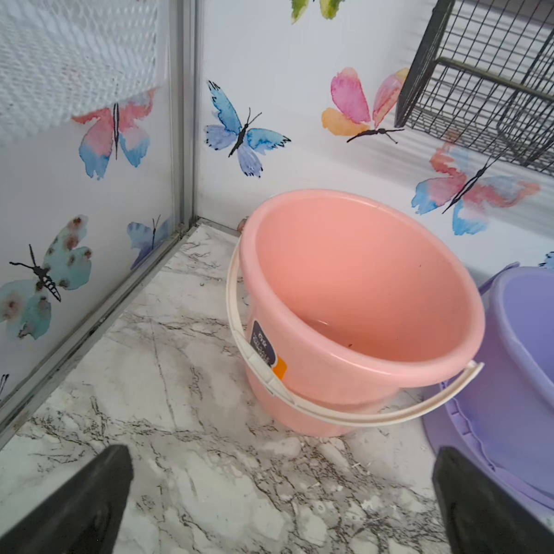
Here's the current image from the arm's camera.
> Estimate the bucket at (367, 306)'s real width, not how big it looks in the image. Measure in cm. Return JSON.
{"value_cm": 21.7}
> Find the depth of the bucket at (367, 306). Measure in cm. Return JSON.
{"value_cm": 38.2}
